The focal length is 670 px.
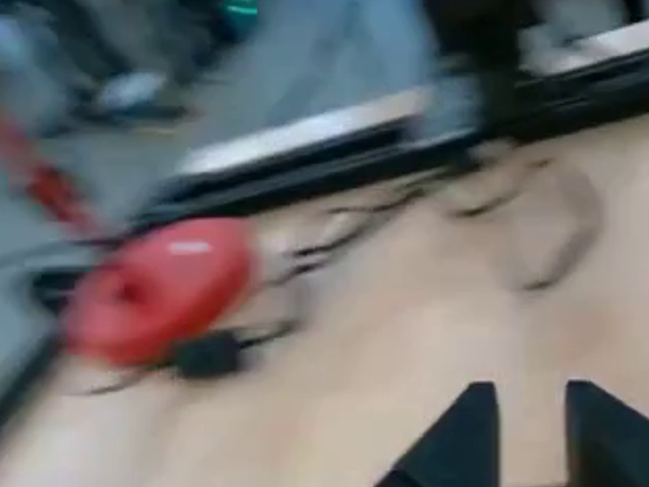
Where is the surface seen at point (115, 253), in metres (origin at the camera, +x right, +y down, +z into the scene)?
(-0.145, 0.008, 0.516)

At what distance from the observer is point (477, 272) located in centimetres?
41.1

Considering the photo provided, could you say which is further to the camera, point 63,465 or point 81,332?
point 81,332

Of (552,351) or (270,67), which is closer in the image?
(552,351)

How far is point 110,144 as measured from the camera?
437.5cm

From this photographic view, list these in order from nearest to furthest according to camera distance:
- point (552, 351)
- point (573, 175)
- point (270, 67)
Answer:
point (552, 351)
point (573, 175)
point (270, 67)

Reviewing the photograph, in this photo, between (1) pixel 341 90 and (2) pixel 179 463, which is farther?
(1) pixel 341 90

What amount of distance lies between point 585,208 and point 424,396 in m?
0.165

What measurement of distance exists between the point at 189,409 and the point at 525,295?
0.724 feet

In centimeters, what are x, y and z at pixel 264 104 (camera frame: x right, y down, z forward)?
(-29.4, -72.8, 372.8)

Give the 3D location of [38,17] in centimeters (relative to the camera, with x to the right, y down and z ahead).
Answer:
(-158.4, -127.7, 429.6)

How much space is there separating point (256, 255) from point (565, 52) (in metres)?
0.302

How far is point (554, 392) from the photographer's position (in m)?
0.309

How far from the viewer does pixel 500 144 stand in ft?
1.681

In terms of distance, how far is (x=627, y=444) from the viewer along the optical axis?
2.88 inches

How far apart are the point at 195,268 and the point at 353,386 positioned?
192 millimetres

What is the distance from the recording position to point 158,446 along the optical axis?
42.2cm

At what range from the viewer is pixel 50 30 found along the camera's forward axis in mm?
4330

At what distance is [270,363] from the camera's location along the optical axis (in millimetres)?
436

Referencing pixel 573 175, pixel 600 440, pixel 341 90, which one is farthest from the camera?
pixel 341 90

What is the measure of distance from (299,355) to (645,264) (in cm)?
21.6

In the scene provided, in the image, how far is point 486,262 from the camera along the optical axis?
1.360ft

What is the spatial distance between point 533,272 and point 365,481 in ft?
0.514
